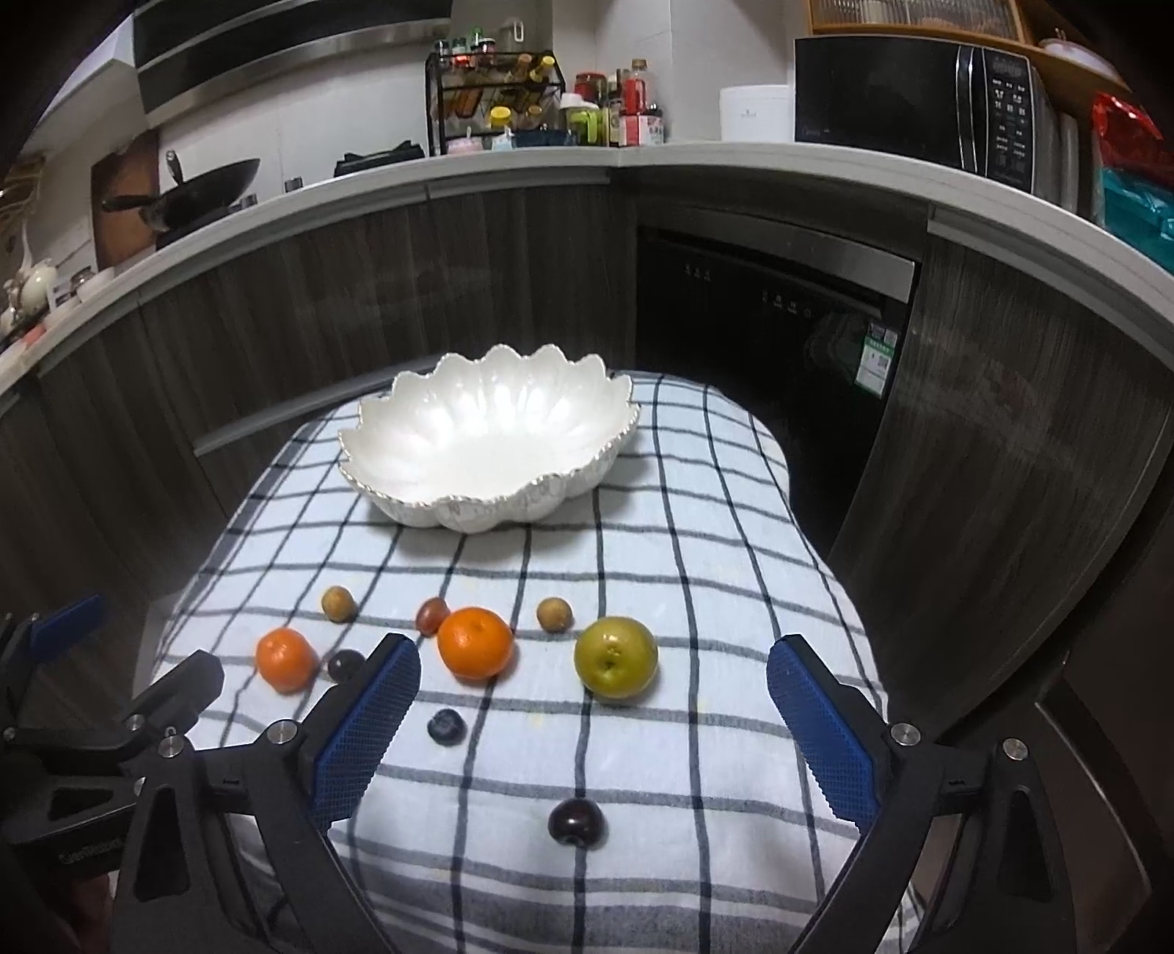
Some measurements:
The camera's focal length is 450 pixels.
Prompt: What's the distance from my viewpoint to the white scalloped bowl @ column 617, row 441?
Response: 35.2 centimetres.

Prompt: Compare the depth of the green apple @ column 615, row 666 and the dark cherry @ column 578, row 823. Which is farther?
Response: The green apple.

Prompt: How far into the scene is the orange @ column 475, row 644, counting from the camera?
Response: 25.0 centimetres.

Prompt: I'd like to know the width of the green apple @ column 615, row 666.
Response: 4.7 centimetres.

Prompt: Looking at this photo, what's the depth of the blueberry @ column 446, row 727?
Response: 22.7 centimetres.

